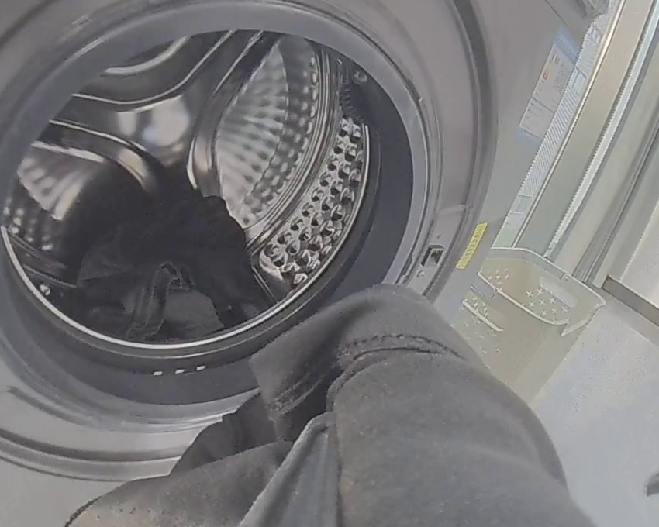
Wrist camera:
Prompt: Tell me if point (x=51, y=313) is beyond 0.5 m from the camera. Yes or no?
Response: no

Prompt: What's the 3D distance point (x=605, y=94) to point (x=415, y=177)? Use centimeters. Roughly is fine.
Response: 194 cm or so.

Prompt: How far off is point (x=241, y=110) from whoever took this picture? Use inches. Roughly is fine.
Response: Maybe 19 in.

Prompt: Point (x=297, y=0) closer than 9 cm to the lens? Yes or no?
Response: no

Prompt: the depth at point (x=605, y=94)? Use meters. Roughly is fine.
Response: About 1.57 m from the camera.

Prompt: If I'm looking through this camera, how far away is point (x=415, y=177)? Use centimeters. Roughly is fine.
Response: That's 29 cm.

